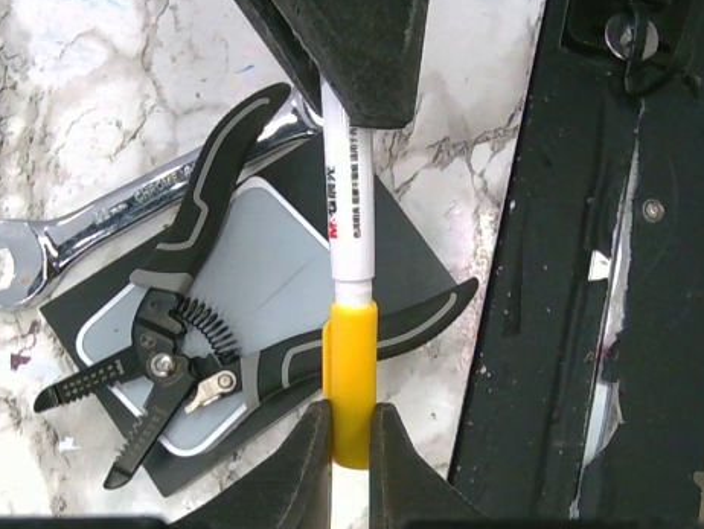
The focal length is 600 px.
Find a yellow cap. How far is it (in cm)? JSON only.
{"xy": [351, 330], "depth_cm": 13.4}
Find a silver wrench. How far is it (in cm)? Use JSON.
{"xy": [43, 249], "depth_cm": 27.7}
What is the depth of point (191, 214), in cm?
23.5
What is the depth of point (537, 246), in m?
0.308
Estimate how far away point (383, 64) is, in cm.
11.2
